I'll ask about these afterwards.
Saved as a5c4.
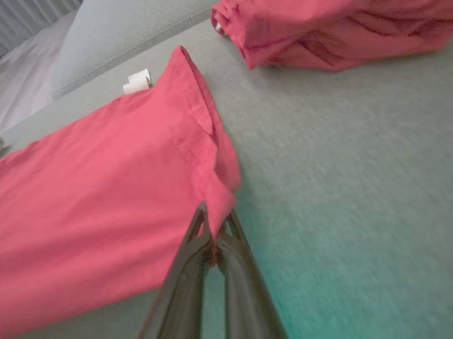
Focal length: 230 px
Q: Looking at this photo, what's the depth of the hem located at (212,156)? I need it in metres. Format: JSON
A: {"answer_m": 0.154}
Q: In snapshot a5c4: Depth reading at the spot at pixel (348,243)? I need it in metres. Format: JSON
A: {"answer_m": 0.121}
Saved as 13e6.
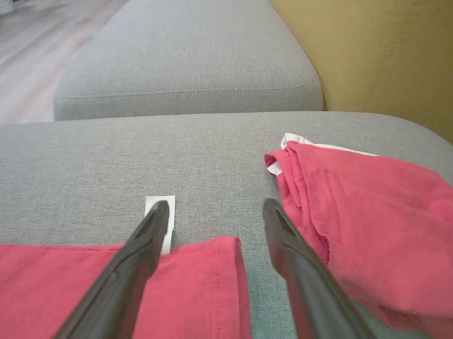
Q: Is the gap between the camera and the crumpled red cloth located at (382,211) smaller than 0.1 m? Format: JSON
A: {"answer": false}
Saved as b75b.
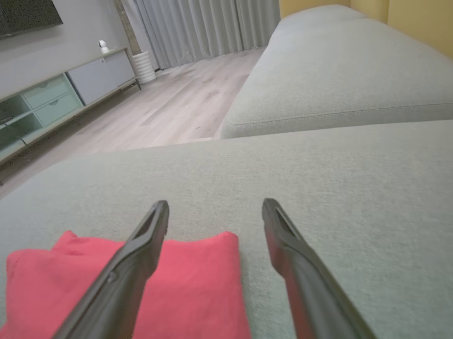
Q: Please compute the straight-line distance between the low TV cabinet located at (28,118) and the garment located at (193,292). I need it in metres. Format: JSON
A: {"answer_m": 2.305}
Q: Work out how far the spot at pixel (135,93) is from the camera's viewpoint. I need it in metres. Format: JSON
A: {"answer_m": 2.910}
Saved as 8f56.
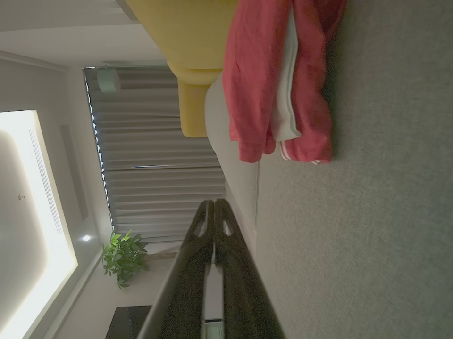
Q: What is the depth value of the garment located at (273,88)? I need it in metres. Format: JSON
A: {"answer_m": 0.194}
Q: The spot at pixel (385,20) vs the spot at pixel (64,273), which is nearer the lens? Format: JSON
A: {"answer": "spot at pixel (385,20)"}
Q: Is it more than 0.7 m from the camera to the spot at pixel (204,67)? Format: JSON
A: {"answer": true}
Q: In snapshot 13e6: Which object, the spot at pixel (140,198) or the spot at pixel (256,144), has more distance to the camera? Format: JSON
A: {"answer": "spot at pixel (256,144)"}
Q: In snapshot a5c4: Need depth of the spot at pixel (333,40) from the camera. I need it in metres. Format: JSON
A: {"answer_m": 0.175}
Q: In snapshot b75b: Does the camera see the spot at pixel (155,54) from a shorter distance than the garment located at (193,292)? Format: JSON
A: {"answer": false}
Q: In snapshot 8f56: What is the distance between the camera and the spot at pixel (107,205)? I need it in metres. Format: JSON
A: {"answer_m": 3.918}
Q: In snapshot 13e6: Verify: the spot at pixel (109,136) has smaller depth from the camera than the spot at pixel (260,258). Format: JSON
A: {"answer": false}
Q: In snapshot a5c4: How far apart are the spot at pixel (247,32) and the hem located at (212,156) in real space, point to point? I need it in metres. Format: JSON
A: {"answer_m": 0.087}
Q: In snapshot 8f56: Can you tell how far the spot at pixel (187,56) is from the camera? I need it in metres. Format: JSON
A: {"answer_m": 1.090}
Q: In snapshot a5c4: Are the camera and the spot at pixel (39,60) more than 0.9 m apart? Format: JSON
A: {"answer": true}
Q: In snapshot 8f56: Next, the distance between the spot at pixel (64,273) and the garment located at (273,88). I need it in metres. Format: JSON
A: {"answer_m": 3.979}
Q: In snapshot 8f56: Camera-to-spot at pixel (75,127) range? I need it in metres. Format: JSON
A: {"answer_m": 3.473}
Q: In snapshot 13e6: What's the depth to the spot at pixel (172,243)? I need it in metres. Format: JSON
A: {"answer_m": 0.172}
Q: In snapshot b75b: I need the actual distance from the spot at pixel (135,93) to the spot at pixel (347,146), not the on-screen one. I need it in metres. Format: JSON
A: {"answer_m": 3.048}
